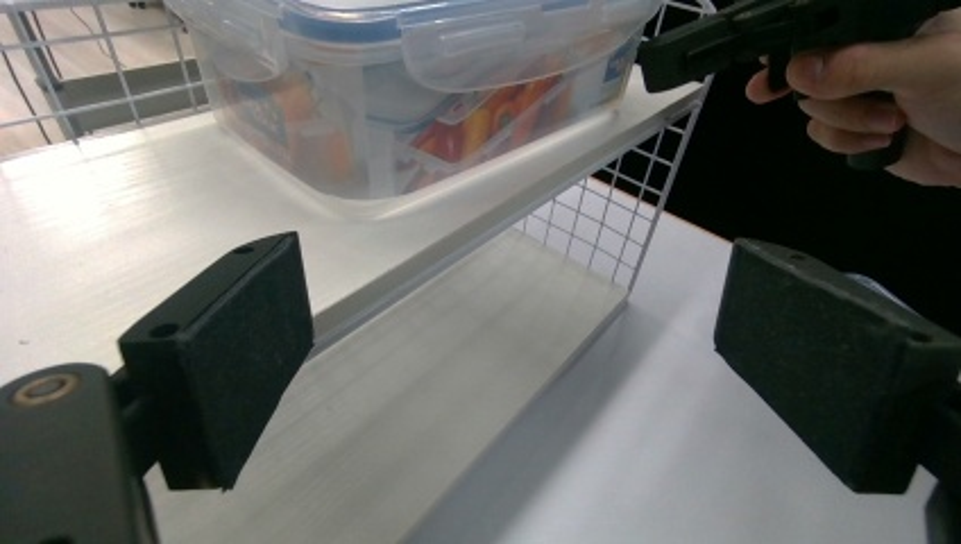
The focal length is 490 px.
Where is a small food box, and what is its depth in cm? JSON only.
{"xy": [381, 91], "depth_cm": 14.7}
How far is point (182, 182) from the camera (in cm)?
18.8
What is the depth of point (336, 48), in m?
0.13
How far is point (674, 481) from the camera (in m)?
0.33
